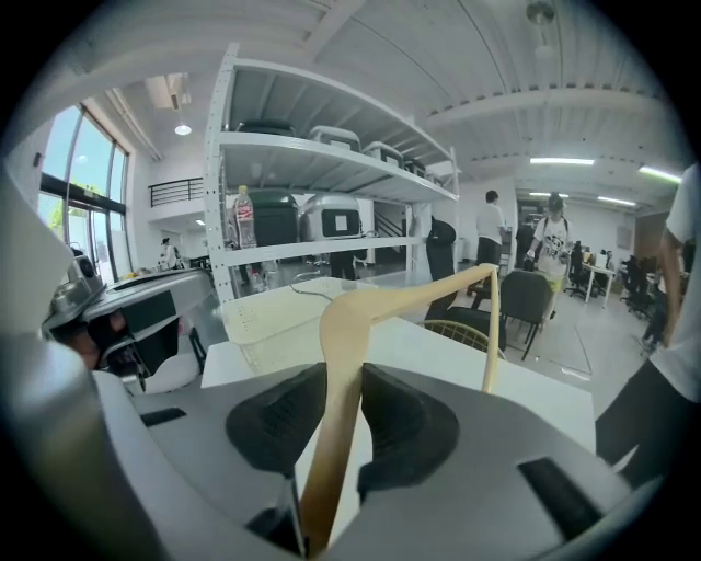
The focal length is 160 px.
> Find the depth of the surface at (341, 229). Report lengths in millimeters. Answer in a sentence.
The surface at (341, 229) is at a depth of 869 millimetres.
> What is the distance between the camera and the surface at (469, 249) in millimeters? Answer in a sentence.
The surface at (469, 249) appears at a camera distance of 3863 millimetres.
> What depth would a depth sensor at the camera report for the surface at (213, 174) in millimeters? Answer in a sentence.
Seen from the camera, the surface at (213, 174) lies at a depth of 382 millimetres.
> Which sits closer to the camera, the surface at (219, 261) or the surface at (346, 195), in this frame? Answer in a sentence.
Measured from the camera, the closer of the surface at (219, 261) and the surface at (346, 195) is the surface at (219, 261).
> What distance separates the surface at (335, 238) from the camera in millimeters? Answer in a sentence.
The estimated depth of the surface at (335, 238) from the camera is 868 millimetres.
